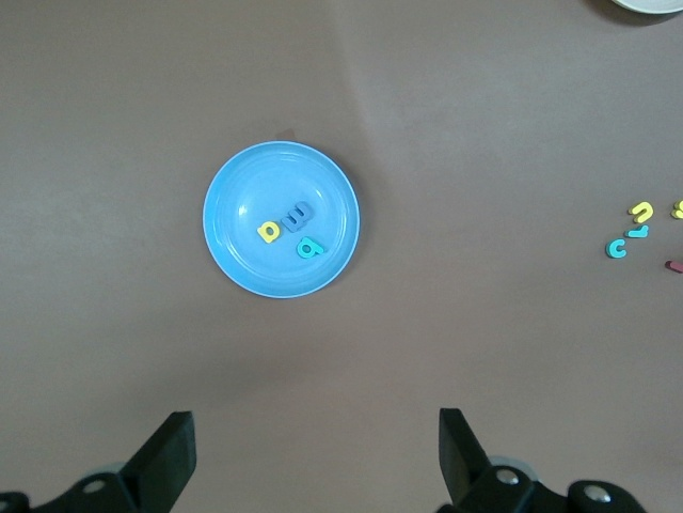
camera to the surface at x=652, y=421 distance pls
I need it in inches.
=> 23.2 in
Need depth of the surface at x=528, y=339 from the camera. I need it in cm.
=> 57.1 cm
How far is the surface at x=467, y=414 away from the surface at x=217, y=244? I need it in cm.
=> 41.9 cm
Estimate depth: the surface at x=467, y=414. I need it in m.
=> 0.587 m
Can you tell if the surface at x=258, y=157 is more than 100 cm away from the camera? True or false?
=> false
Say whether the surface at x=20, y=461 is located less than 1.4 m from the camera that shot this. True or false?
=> true
